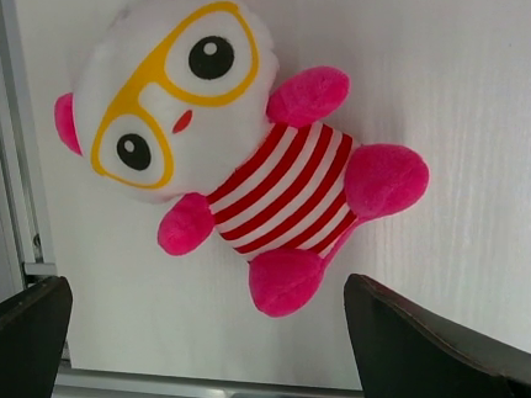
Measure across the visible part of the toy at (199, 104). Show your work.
True size ≈ 17.1 cm
Opposite edges: (119, 18), (337, 250)
Size in pixels = √((337 − 119)² + (250 − 18)²) = 318 px
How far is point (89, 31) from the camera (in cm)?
31.8
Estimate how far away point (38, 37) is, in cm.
32.8
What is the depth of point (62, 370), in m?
0.401
